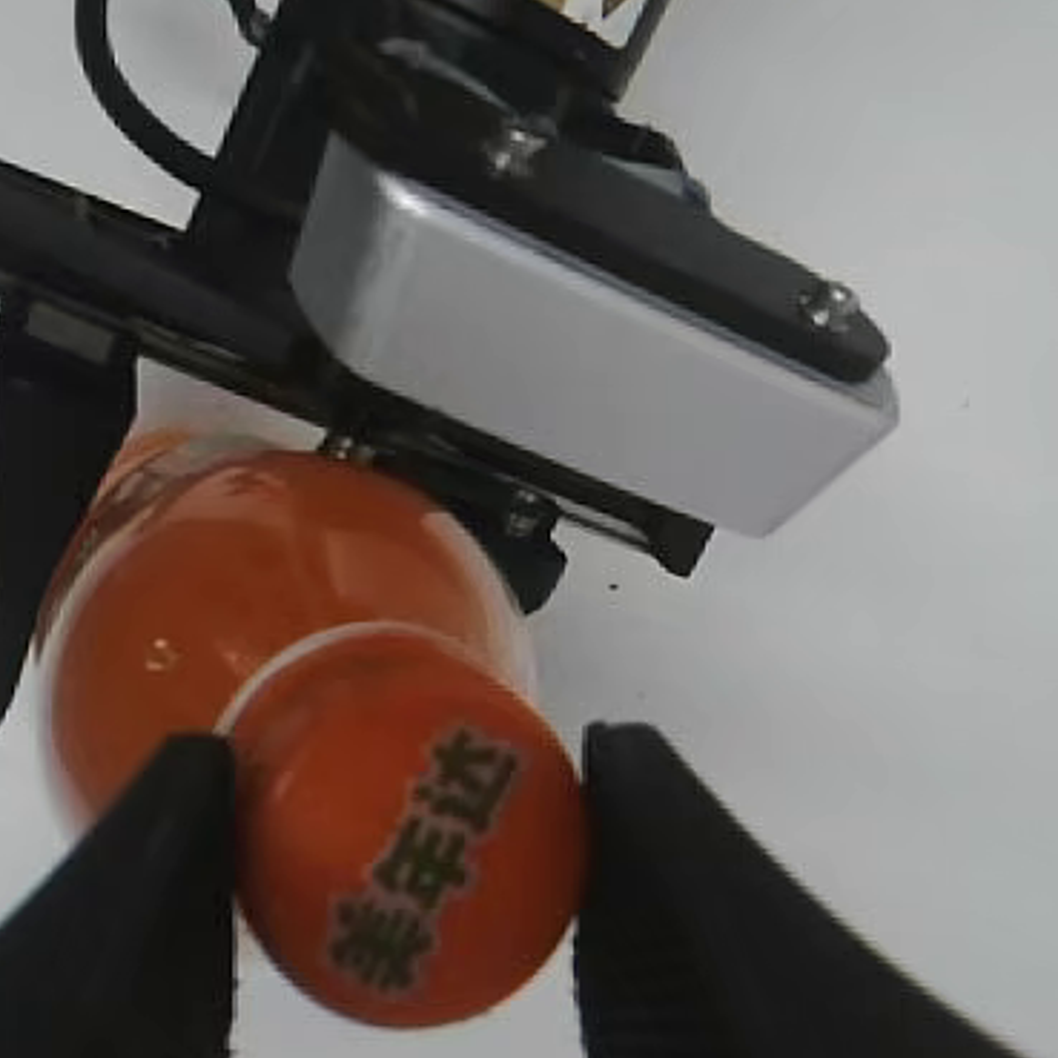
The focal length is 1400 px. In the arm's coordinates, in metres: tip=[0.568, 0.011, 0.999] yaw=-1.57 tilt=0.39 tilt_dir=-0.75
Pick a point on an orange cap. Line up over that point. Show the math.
Orange cap: pixel (414, 861)
Going straight down, the gripper lands at: (411, 832)
Gap right in the image ≈ -0.003 m
Gap up in the image ≈ 0.001 m
Image right, in the arm's axes = (cos(yaw), sin(yaw)) = (cos(-1.57), sin(-1.57)) = (0.001, -1.000)
Image up, in the arm's axes = (-sin(yaw), cos(yaw)) = (1.000, 0.001)
Move = gap right × image right + gap up × image up = -0.003 × (0.001, -1.000) + 0.001 × (1.000, 0.001) = (0.001, 0.003) m
Target = tip + move = (0.568, 0.011) + (0.001, 0.003) = (0.569, 0.014) m
Distance to move = √(0.001² + 0.003²) = 0.003 m
Lined up to begin with (within 0.02 m)? 0.003 < 0.02, so yes
